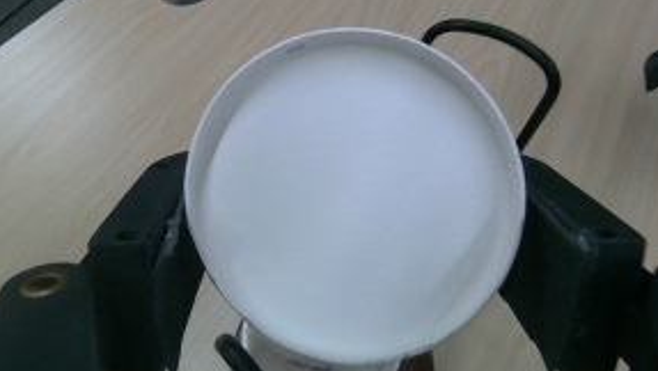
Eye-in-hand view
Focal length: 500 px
Farther one, the spot at pixel (574, 255) or the spot at pixel (464, 335)? -> the spot at pixel (464, 335)
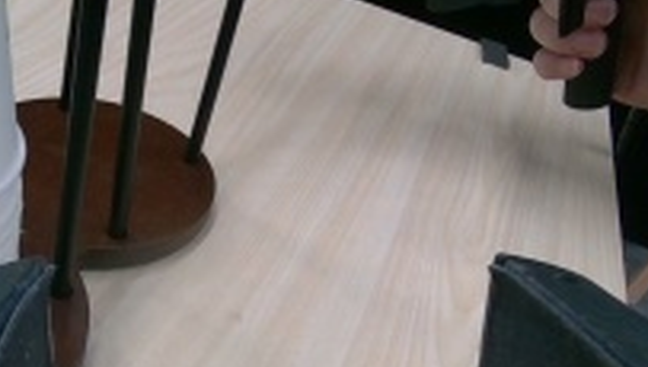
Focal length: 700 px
Farther one, the spot at pixel (65, 205) or the spot at pixel (177, 282)? -> the spot at pixel (177, 282)
